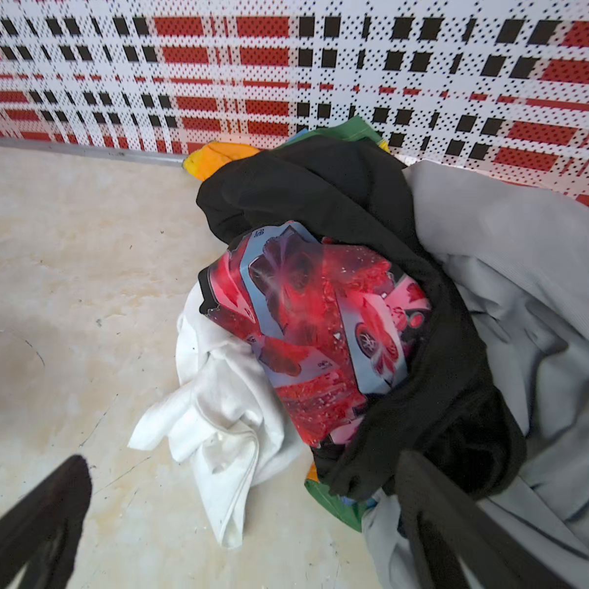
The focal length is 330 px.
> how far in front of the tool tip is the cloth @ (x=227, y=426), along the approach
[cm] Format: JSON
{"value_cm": 13.0}
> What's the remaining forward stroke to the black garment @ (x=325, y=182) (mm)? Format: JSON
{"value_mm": 223}
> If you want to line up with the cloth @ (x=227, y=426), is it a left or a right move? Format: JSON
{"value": "left"}
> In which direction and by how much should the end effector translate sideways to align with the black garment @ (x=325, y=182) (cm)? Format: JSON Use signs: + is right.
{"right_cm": 6.9}
